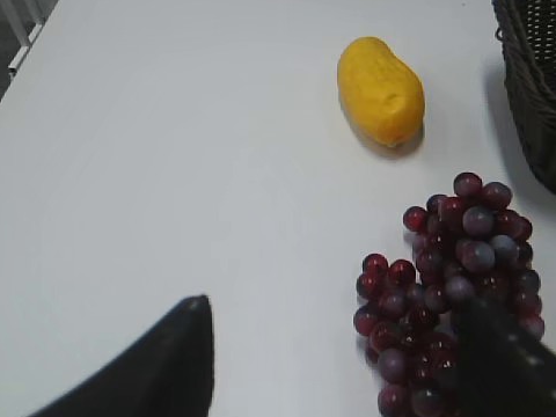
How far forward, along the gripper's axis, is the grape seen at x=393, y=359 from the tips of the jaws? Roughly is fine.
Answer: Close to 16 cm.
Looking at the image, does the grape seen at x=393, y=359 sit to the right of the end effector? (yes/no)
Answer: Yes
